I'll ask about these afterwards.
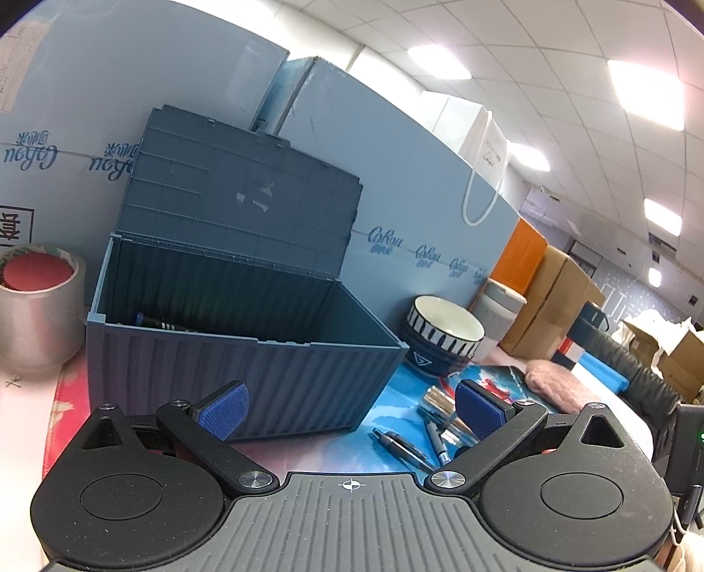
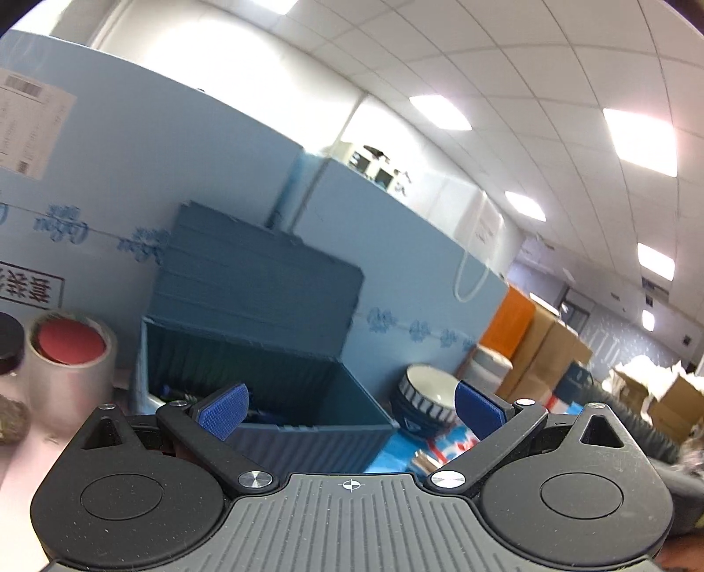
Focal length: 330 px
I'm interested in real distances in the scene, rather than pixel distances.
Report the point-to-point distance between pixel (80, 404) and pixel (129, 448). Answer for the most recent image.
About 200 millimeters.
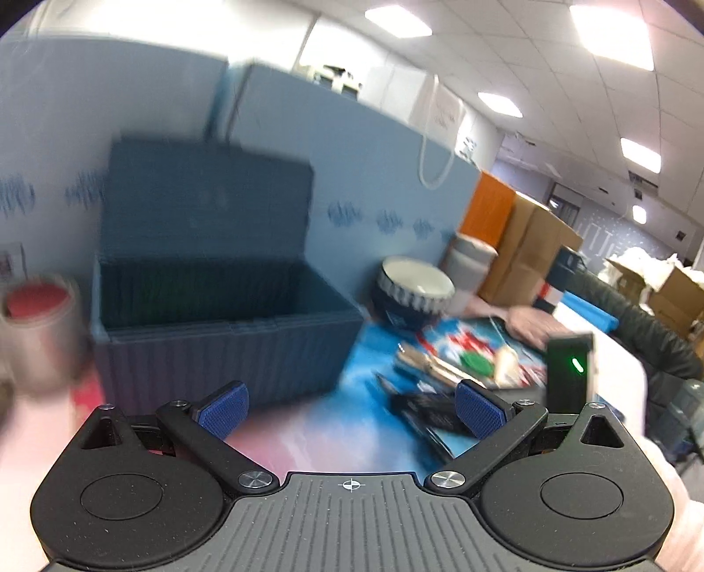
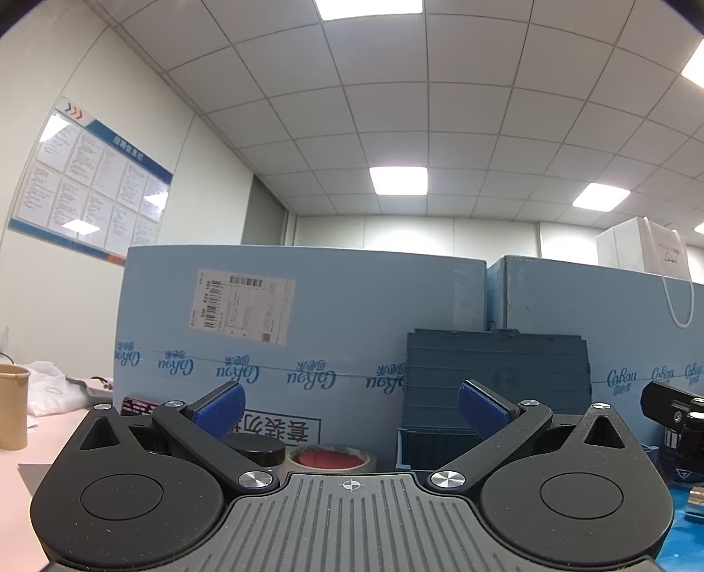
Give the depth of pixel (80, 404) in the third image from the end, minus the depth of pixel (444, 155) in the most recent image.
-2571 millimeters.
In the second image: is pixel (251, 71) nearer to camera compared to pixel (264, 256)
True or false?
False.
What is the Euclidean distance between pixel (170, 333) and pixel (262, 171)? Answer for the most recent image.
About 3388 millimeters.
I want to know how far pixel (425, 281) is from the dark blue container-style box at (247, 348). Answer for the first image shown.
About 340 millimeters.
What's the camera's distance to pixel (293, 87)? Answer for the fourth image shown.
About 2001 millimeters.
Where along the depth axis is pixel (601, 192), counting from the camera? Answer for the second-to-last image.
About 4610 millimeters.
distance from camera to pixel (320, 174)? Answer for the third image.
About 341 millimeters.
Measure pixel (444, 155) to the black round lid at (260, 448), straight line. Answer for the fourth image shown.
About 3070 millimeters.
